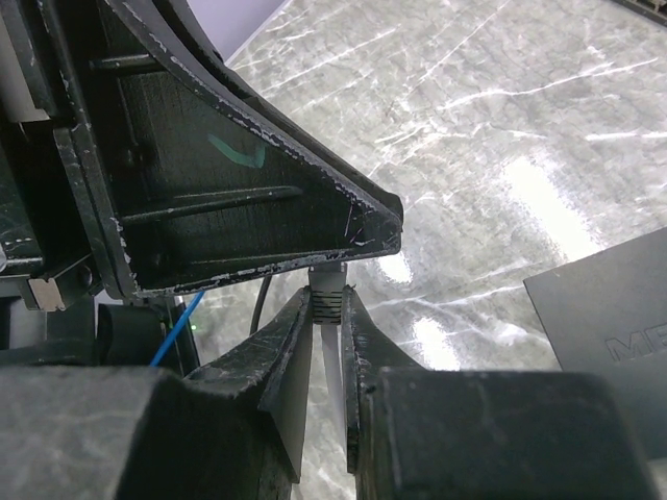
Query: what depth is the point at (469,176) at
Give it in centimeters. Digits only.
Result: 28.8
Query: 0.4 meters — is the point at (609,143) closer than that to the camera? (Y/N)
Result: Y
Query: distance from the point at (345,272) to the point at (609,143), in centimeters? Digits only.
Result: 20.1
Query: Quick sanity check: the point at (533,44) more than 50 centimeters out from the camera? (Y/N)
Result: N
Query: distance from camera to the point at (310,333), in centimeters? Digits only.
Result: 13.0
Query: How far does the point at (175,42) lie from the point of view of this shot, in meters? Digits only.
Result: 0.104
